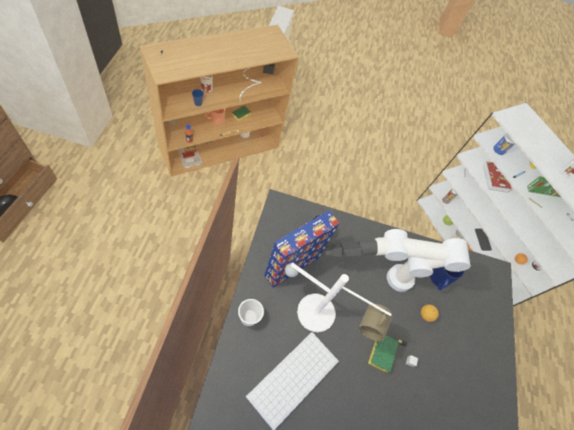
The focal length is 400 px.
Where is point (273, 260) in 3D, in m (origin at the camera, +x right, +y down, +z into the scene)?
(-0.045, 0.148, 1.300)

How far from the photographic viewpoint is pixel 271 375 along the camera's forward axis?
4.216ft

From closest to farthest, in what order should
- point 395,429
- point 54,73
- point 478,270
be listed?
point 395,429
point 478,270
point 54,73

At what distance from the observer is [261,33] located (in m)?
2.254

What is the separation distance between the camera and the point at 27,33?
192.2 centimetres

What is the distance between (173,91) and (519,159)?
198.7 centimetres

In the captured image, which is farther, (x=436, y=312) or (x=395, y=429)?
(x=436, y=312)

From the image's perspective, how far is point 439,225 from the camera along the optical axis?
2779 millimetres

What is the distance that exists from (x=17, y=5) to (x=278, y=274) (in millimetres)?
1714

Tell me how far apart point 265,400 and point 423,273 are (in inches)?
26.37

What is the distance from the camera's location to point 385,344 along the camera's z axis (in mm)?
1379

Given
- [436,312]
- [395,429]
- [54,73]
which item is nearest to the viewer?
[395,429]

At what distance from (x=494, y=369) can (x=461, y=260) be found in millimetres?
481

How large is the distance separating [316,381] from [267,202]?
69.4 centimetres

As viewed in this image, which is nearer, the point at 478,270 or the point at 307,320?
the point at 307,320

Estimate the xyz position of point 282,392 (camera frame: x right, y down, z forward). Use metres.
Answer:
(-0.016, 0.565, 1.263)

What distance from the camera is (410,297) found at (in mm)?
1513

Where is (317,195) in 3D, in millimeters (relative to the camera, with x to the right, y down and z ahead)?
(214, -133, 2750)

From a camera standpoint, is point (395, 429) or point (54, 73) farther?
point (54, 73)

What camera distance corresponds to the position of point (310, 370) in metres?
1.313

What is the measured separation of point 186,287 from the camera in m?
1.256

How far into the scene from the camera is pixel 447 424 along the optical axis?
4.308 ft

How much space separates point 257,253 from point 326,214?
13.85 inches
